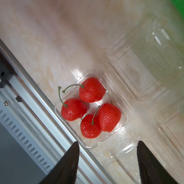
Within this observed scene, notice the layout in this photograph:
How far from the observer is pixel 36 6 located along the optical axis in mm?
182

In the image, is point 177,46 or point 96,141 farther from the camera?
point 96,141

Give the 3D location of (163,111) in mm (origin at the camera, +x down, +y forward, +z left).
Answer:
(31, 160, -122)

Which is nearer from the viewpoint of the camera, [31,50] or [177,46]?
[177,46]

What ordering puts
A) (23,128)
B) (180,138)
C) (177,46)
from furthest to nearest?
1. (23,128)
2. (180,138)
3. (177,46)

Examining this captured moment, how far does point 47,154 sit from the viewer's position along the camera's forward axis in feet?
0.839

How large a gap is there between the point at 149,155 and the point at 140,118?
0.110 metres

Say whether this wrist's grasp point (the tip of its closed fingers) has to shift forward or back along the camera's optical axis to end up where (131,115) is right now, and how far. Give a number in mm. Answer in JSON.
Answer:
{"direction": "forward", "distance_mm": 83}

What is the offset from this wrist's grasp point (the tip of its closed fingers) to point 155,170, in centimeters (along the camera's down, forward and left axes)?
(-0.2, -3.3, -2.6)

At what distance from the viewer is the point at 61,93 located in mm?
207

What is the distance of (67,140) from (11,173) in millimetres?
206

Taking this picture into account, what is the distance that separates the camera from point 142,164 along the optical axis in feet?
0.262

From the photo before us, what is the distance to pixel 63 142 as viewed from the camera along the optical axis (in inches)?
9.24

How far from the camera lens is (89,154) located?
223 millimetres

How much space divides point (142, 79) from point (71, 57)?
0.409 ft

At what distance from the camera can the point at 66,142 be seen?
0.761 feet

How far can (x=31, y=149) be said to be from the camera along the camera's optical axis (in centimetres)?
26.6

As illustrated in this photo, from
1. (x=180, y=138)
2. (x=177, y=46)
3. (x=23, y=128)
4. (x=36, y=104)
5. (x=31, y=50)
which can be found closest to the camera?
(x=177, y=46)

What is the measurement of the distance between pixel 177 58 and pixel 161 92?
0.054m

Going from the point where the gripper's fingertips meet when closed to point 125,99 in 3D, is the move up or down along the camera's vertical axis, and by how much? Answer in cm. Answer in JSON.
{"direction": "up", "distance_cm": 3.7}

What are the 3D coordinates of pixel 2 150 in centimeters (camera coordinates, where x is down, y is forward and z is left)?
(13.5, 29.4, 22.0)

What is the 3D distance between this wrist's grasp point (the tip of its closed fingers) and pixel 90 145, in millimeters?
134

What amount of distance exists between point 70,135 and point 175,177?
0.221 m

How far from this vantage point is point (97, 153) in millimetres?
216

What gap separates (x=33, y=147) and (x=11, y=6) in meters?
0.265

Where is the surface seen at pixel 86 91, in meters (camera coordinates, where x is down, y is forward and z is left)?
(-0.001, 0.162, 0.008)

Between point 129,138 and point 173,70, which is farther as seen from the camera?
point 129,138
